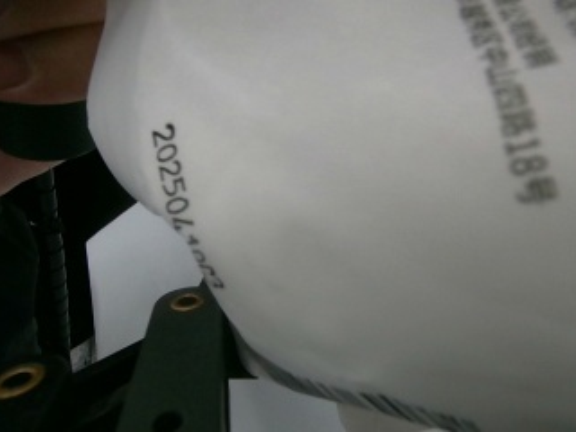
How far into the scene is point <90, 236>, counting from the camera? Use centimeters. ~39.1 cm
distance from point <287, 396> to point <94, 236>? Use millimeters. ~292 mm
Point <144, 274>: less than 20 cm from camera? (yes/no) No
